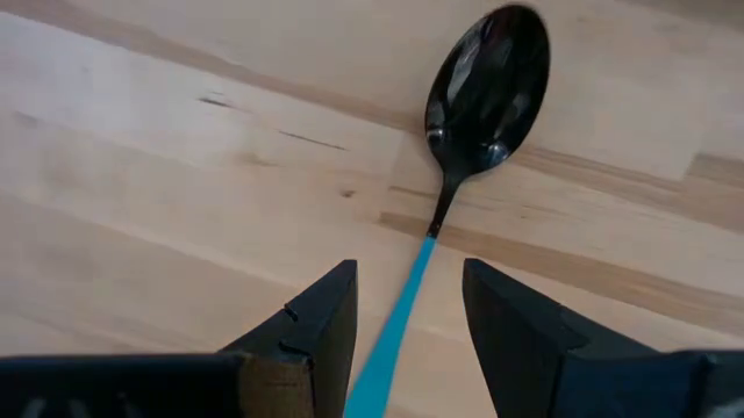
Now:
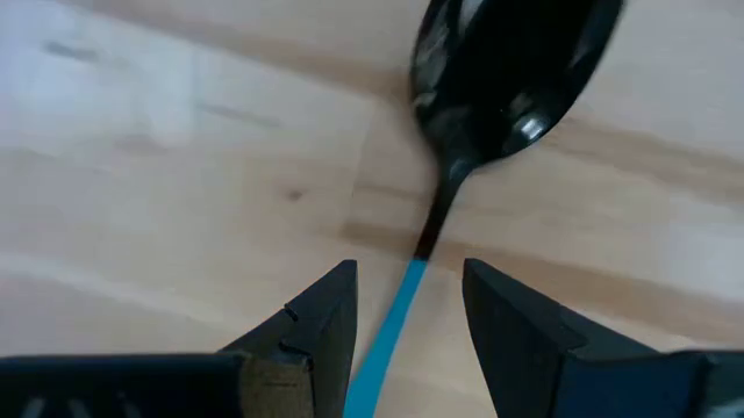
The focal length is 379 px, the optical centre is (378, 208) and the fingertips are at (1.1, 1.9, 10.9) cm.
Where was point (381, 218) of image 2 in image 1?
[404, 210]
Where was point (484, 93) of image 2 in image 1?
[471, 129]
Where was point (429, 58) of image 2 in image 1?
[436, 108]
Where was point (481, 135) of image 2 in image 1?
[470, 156]
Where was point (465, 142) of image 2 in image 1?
[460, 160]
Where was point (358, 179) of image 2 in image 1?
[391, 184]
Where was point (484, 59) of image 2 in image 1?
[471, 109]
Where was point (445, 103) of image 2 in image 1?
[447, 135]
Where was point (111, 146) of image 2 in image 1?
[229, 160]
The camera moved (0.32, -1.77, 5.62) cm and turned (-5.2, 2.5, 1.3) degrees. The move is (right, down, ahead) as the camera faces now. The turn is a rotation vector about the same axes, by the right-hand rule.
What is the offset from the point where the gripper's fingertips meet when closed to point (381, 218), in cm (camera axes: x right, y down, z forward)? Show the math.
Match in image 1: (404, 210)
Lens distortion: small
Corrected for the turn = (404, 210) rotated by (5.2, -2.5, -1.3) degrees = (387, 175)
Shift in y = 175 - 218 = -43 px
Pixels from centre = 175 - 208 = -33 px
Depth = (focal length · move down - pixels from centre · move ahead) / shift = (379 · (-1.77) - (-33) · 5.62) / (-43) = (-670.83 - (-185.46)) / (-43) = -485.37 / (-43) = 11.3 cm
Right of the camera = (x - centre x) · depth / focal length = (381 - 378) · 11.3 / 379 = 0.1 cm
Down from the camera = (y - centre y) · depth / focal length = (218 - 208) · 11.3 / 379 = 0.3 cm
Offset = (right, down, depth) - fingertips = (0.1, 0.3, 11.3) - (1.1, 1.9, 10.9) = (-1.0, -1.6, 0.4) cm
Between the fingers? maybe
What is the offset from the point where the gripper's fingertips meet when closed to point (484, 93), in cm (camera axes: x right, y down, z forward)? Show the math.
Match in image 1: (471, 129)
Lens distortion: small
Corrected for the turn = (471, 129) rotated by (5.2, -2.5, -1.3) degrees = (453, 91)
Shift in x = 453 - 484 = -31 px
Pixels from centre = 453 - 378 = 75 px
Depth = (focal length · move right - pixels from centre · move ahead) / shift = (379 · 0.32 - 75 · 5.62) / (-31) = (121.28 - 421.5) / (-31) = -300.22 / (-31) = 9.7 cm
Right of the camera = (x - centre x) · depth / focal length = (484 - 378) · 9.7 / 379 = 2.7 cm
Down from the camera = (y - centre y) · depth / focal length = (93 - 208) · 9.7 / 379 = -2.9 cm
Offset = (right, down, depth) - fingertips = (2.7, -2.9, 9.7) - (1.1, 1.9, 10.9) = (1.6, -4.8, -1.2) cm
Between the fingers? no
